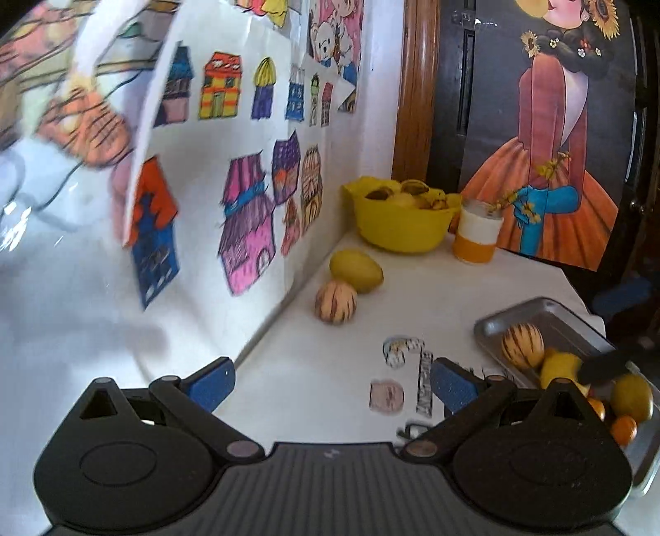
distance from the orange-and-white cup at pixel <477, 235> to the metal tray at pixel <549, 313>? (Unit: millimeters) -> Just about 189 mm.
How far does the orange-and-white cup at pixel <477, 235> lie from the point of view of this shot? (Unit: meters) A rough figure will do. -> About 0.49 m from the camera.
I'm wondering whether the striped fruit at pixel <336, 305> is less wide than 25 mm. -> no
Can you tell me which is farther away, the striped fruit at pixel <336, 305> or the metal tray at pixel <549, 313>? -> The metal tray is further away.
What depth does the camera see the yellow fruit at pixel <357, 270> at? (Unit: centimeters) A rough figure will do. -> I'd say 39 cm.
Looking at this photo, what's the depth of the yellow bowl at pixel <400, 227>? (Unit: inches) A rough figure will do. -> That's 19 in.
